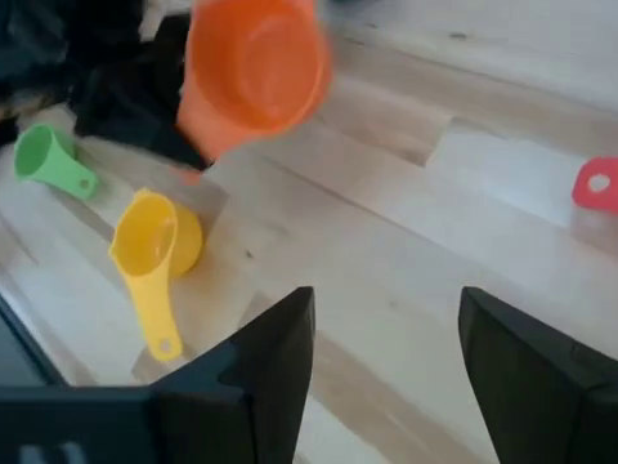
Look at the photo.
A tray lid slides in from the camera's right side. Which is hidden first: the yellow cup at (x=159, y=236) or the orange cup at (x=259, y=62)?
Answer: The orange cup
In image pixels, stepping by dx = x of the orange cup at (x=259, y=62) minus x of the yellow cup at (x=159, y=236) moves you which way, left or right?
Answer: Right
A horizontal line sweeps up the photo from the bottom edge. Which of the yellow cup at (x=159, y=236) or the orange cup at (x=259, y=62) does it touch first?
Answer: The yellow cup
